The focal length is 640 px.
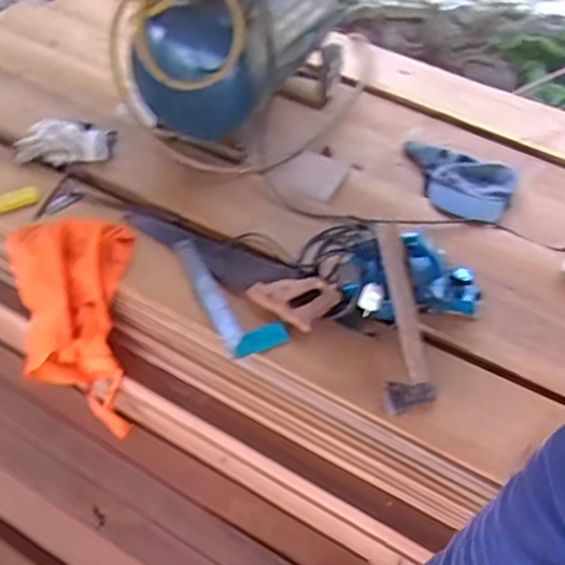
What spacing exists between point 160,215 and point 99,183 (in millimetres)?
205

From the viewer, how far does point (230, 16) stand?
1.285 meters

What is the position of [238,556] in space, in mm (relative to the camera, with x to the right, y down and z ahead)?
(-83, 515, 1212)

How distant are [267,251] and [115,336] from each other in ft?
1.225

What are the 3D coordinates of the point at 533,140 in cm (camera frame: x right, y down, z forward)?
(67.8, -38.4, 173.5)

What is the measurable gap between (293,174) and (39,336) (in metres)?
0.669

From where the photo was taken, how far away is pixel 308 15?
156.9 centimetres

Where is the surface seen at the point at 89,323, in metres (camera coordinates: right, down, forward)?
(-0.376, 0.080, 1.248)

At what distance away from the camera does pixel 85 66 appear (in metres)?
1.834

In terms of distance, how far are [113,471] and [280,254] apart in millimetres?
563

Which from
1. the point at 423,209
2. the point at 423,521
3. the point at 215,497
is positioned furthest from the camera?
the point at 423,209

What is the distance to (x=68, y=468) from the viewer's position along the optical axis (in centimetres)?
132.0

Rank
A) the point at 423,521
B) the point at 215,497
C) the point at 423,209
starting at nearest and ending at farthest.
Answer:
the point at 423,521 < the point at 215,497 < the point at 423,209

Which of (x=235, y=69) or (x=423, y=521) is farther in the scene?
(x=235, y=69)

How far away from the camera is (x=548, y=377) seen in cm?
115.7

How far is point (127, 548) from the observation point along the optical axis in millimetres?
1225

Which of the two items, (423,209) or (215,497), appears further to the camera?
(423,209)

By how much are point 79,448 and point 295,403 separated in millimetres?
498

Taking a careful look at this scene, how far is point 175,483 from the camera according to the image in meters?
1.306

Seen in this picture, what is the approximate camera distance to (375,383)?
1.123 meters

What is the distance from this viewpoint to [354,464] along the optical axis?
3.925ft

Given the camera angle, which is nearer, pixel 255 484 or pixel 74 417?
pixel 255 484

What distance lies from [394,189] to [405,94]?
17.84 inches
